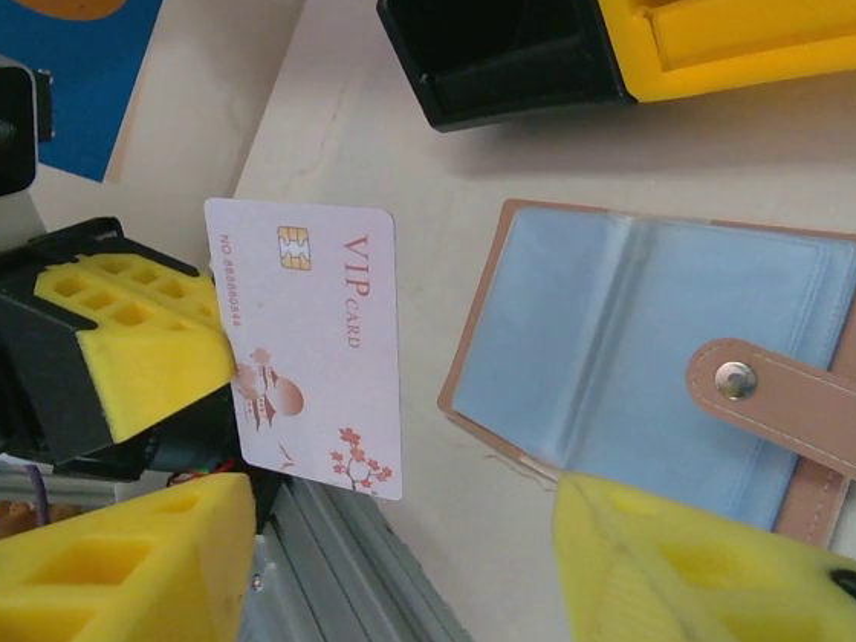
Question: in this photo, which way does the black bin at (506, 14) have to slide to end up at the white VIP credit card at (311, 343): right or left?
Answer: Left.

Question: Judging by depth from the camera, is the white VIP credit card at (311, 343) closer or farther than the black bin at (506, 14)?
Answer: Closer.

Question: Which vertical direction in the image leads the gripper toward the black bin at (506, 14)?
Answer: Up.

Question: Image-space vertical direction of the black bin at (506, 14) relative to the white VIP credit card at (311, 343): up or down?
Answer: Up.

